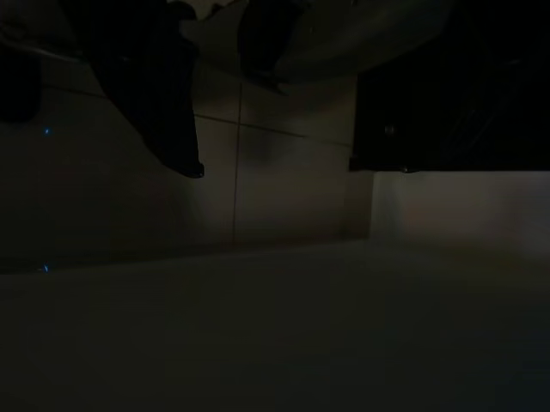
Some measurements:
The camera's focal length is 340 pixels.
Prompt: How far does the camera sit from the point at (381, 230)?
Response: About 853 mm.

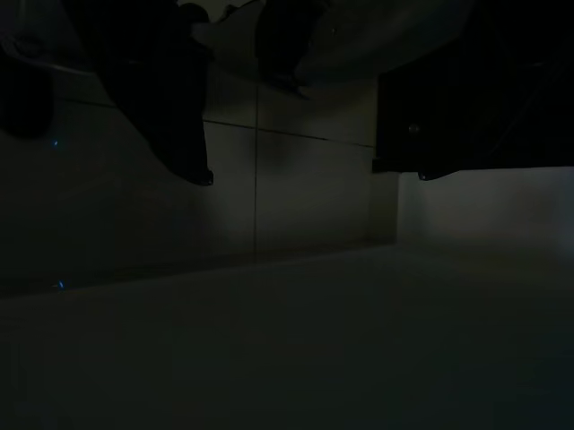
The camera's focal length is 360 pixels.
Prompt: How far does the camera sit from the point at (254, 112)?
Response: About 684 mm.

